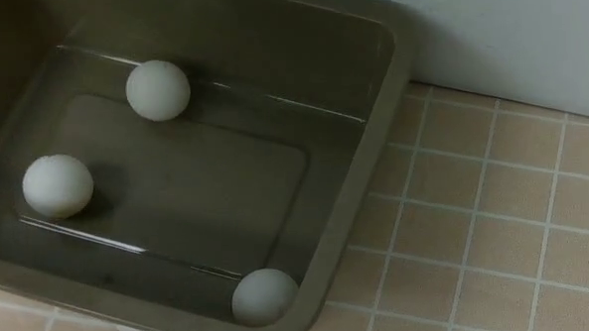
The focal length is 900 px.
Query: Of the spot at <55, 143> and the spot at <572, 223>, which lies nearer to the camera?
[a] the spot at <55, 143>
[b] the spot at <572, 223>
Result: [b]
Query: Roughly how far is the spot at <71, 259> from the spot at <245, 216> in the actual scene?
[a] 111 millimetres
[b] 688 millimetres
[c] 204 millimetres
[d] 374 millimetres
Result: [a]
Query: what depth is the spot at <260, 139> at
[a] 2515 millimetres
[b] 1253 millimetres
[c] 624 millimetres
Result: [c]
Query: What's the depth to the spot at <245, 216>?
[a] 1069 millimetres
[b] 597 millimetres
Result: [b]
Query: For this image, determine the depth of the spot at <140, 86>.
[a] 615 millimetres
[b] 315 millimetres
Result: [a]
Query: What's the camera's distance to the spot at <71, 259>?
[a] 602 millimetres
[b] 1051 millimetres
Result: [a]
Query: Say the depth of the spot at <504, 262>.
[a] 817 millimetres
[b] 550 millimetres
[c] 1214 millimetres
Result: [b]
